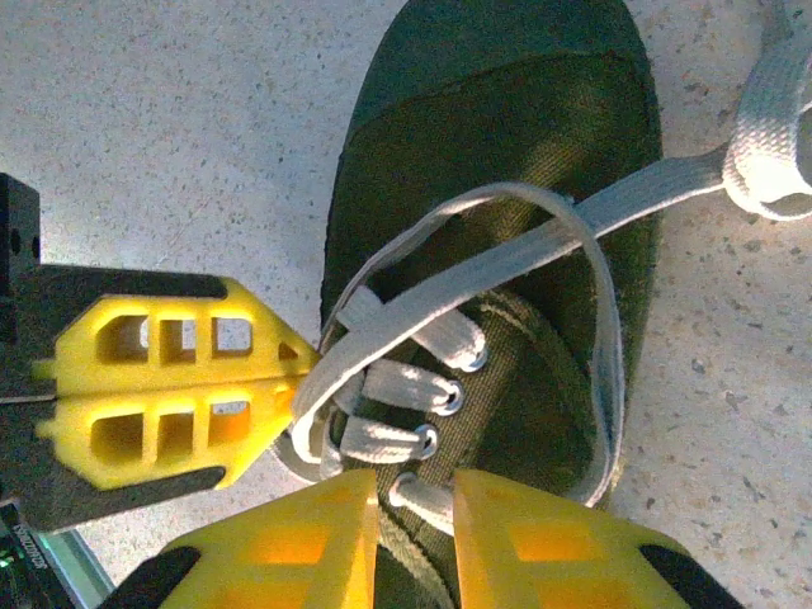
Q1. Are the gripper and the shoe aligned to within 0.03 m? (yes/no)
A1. no

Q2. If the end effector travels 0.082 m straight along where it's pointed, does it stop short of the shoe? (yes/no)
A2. no

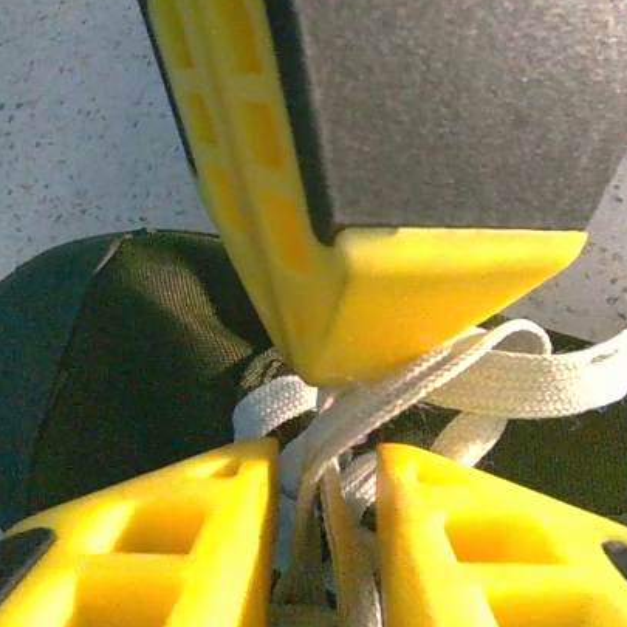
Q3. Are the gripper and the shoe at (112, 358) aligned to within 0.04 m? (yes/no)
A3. no

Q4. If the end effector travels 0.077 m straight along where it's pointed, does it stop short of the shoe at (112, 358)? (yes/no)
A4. no

